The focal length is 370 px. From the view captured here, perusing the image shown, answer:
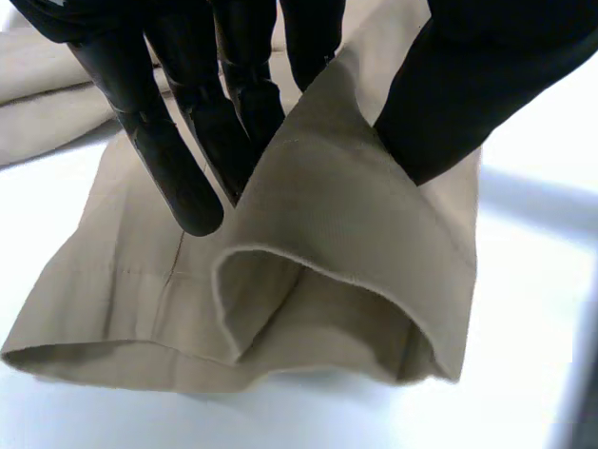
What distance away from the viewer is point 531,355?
0.629 ft

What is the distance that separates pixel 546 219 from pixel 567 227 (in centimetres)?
1.2

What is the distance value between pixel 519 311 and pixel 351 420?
10.9 centimetres

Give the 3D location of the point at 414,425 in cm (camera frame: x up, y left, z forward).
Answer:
(-9.9, -5.7, 18.1)

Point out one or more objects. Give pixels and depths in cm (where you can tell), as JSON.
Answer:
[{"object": "khaki shorts", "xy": [356, 235]}, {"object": "white table", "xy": [528, 330], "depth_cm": 19.7}]

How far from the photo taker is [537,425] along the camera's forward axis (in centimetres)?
17.7

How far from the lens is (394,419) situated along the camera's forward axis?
0.183 m

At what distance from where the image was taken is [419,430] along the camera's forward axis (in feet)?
0.590

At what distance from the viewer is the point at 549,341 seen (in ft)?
0.637

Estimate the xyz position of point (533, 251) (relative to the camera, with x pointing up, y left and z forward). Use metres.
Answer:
(-0.016, -0.138, 0.217)

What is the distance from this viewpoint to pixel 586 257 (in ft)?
0.696

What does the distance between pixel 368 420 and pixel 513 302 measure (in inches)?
4.04

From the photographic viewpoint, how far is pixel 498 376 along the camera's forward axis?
18.8 cm

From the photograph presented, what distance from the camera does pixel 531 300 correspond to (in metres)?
0.204

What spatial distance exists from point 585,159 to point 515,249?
0.279 feet
